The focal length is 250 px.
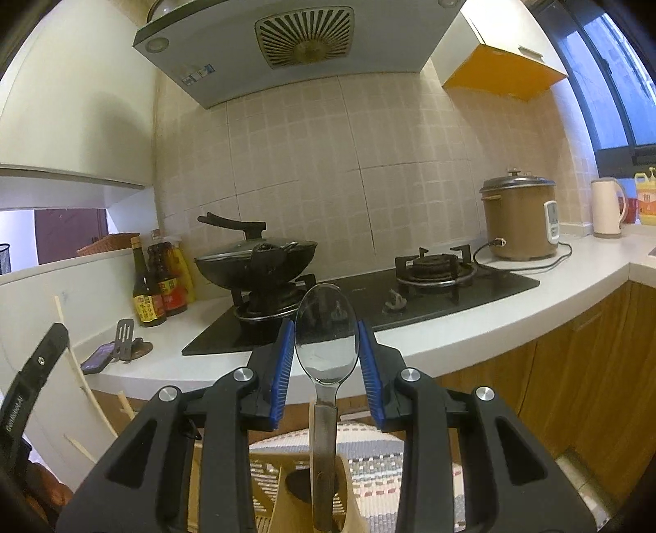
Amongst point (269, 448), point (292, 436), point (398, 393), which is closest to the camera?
point (398, 393)

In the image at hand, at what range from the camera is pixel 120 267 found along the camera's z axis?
1.962 feet

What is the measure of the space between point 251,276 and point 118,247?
1.988 feet

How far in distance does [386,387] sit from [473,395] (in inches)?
1.16

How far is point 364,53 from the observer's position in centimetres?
64.2

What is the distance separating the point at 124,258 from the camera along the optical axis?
2.049 ft

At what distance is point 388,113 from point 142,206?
1034 mm

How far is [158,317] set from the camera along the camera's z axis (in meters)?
0.622

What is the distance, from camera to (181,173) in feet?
2.707

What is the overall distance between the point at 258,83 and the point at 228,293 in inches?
31.73

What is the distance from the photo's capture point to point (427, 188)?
0.836 meters

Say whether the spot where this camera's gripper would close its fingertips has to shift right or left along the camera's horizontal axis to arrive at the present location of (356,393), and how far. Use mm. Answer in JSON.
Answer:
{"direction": "right", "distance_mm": 40}

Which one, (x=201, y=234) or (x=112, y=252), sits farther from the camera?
(x=201, y=234)

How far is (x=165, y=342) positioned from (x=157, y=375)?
17.4cm

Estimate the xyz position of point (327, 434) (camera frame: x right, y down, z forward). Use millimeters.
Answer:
(1, 79, 100)

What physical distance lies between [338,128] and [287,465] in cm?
92.4

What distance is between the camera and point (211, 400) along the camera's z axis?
2.50 inches

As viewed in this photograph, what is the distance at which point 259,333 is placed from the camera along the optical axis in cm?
46.1

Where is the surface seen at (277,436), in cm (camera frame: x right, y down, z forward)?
(-7.7, 26.7, 32.8)

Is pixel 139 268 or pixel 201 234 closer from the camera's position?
pixel 139 268

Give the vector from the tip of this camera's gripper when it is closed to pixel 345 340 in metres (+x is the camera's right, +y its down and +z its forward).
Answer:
(0.009, 0.001, -0.005)

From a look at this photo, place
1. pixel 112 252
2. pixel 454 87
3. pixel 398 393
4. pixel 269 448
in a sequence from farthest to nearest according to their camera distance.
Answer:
1. pixel 454 87
2. pixel 112 252
3. pixel 269 448
4. pixel 398 393

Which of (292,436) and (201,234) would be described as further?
(201,234)

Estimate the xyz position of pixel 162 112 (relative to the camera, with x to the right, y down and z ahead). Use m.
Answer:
(-0.718, -0.674, 0.776)

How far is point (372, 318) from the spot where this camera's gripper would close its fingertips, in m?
0.310

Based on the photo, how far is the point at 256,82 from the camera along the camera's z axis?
72.7cm

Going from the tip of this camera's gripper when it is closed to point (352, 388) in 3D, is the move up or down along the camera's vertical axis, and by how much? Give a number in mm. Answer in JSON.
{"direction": "down", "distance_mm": 126}
